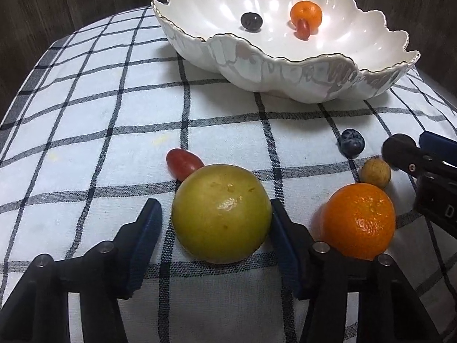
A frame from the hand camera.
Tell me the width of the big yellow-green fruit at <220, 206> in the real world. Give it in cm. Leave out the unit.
4.4
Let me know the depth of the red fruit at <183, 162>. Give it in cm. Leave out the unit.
13.6
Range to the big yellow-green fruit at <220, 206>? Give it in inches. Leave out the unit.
3.5
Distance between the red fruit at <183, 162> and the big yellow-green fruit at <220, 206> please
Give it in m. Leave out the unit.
0.054
